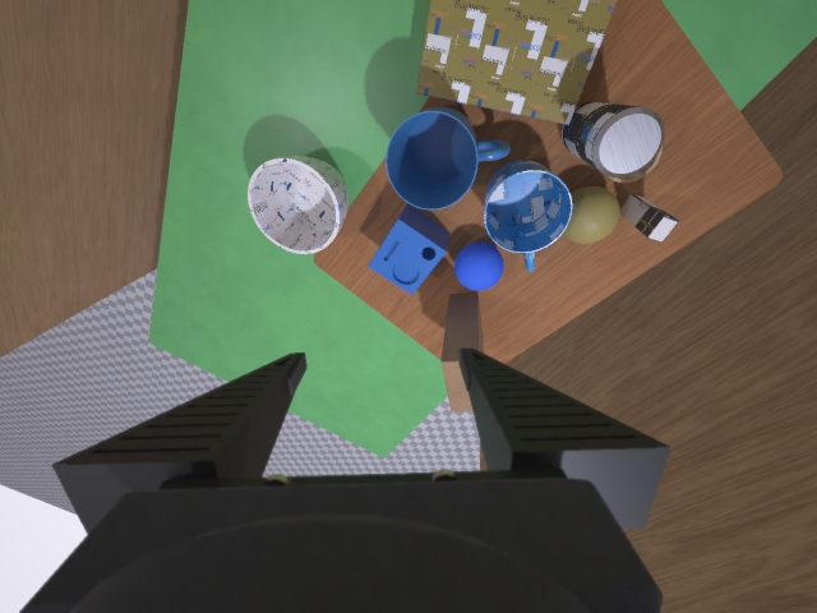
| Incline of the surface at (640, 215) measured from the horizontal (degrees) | 90 |
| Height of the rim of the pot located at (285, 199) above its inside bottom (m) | 0.071 |
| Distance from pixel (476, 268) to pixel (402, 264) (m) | 0.097 |
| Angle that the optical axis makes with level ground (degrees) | 56 |
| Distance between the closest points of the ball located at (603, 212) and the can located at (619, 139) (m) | 0.032 |
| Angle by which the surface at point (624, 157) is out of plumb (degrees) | 90 |
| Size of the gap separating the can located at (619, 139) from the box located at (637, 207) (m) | 0.074 |
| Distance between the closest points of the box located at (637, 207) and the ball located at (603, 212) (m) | 0.014 |
